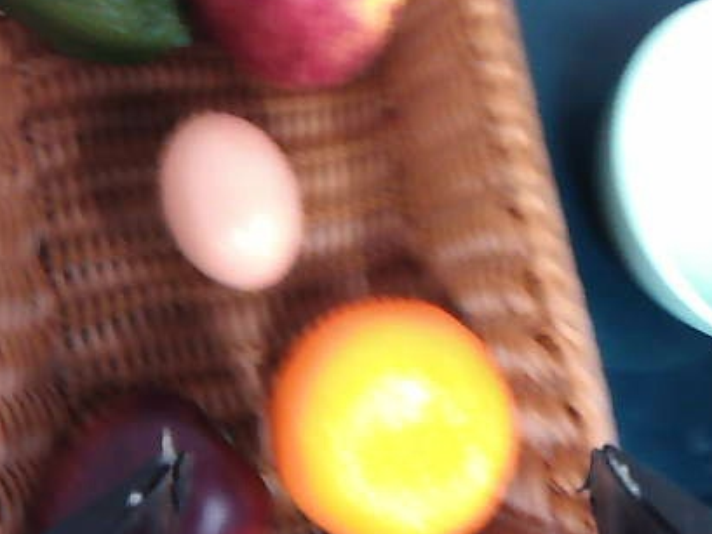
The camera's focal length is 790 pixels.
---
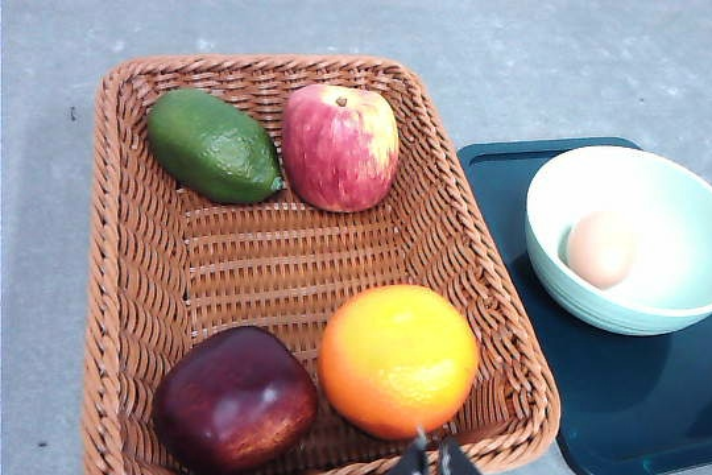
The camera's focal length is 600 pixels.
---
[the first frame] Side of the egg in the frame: left.
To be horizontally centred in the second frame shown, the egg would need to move left.
